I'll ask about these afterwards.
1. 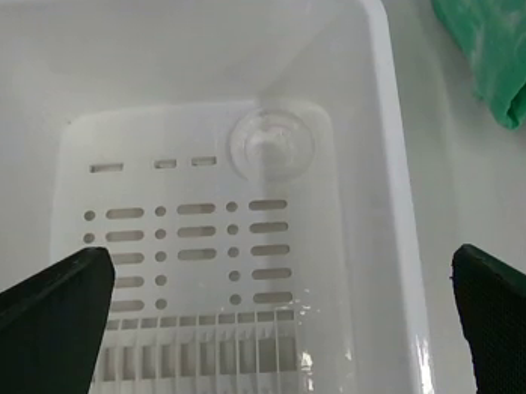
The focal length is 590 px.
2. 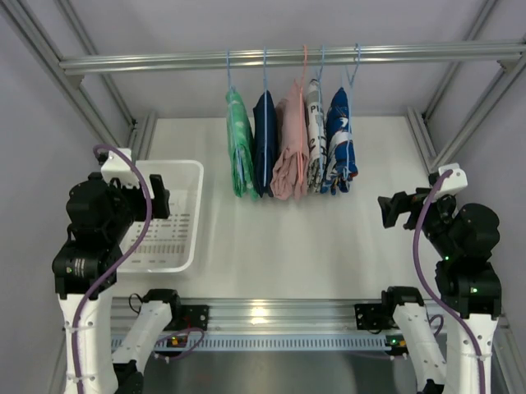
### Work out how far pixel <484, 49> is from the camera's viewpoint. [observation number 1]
0.416m.

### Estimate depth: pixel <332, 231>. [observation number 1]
0.467m.

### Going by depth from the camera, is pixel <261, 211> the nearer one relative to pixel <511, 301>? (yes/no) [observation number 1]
No.

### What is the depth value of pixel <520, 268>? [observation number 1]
0.475m.

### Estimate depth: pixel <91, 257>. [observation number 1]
0.139m.

